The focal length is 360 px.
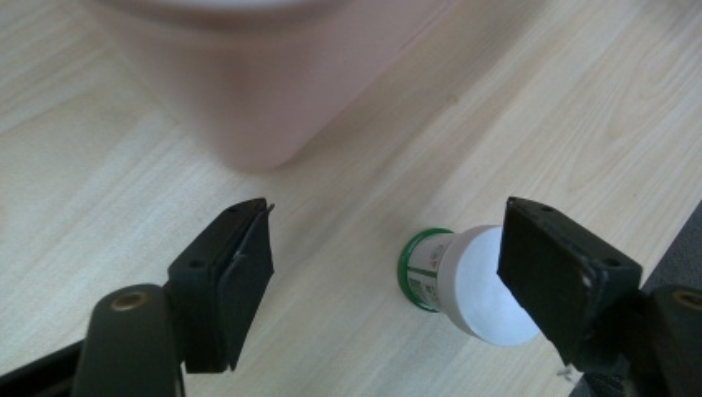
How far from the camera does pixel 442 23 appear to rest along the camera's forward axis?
19.0 centimetres

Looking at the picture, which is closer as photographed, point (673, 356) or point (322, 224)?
point (673, 356)

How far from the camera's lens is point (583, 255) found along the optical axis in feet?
0.230

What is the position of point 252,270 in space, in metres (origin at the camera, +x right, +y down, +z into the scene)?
(-0.024, 0.017, 0.086)

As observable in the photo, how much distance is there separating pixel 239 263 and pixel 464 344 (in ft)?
0.460

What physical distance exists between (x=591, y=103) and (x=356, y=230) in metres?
0.160

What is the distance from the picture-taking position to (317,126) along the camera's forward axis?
167mm

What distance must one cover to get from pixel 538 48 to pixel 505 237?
160 mm

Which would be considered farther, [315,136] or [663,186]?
[663,186]

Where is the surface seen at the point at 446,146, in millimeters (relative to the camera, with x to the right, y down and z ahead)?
(48, -27, 183)

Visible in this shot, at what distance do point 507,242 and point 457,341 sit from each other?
0.330 ft

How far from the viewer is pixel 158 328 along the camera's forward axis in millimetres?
58

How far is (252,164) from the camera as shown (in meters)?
0.145

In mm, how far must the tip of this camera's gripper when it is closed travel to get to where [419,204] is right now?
68

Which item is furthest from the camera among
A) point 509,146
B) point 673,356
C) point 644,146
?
point 644,146

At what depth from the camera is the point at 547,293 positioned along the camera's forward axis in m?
0.080

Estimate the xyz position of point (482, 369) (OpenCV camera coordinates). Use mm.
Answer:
(65, 85, 178)

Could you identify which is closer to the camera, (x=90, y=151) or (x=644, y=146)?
(x=90, y=151)

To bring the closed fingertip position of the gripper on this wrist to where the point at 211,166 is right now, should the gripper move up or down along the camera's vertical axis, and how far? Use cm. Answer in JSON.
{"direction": "up", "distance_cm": 2.1}

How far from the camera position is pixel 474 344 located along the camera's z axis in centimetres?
17.8

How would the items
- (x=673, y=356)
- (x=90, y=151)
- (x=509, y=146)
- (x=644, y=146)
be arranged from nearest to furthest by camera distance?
(x=673, y=356), (x=90, y=151), (x=509, y=146), (x=644, y=146)

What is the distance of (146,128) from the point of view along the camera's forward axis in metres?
0.150

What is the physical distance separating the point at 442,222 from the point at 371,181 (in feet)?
0.137

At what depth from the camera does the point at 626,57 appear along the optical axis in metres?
0.218

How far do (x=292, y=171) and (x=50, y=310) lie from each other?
0.107m

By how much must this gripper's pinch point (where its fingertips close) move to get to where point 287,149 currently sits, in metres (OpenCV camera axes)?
(-0.037, -0.028, 0.038)

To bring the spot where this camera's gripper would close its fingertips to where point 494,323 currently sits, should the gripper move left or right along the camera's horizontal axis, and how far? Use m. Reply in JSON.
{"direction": "right", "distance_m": 0.039}
